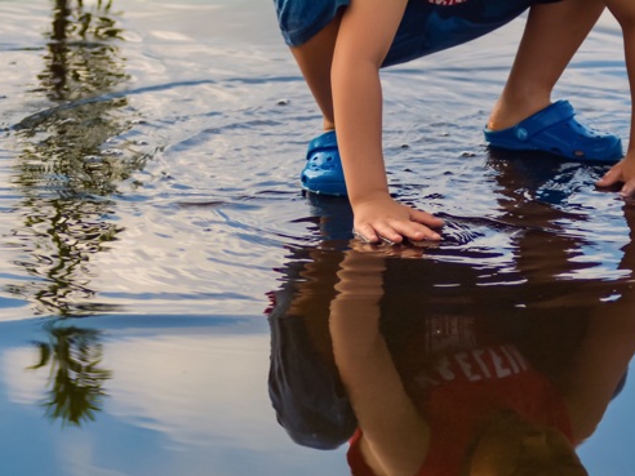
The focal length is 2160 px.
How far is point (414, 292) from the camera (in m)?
1.897
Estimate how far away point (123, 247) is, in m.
1.974
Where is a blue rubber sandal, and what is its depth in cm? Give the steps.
Pixel: (559, 136)
Endpoints: (488, 128), (622, 146)
Size in the image = √((622 − 488)² + (146 − 128)²) = 135 px
Real size ≈ 15.0 cm
Depth = focal length × real size / size in the image = 2160 × 15.0 / 135 = 240.0 cm
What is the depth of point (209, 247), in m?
1.987
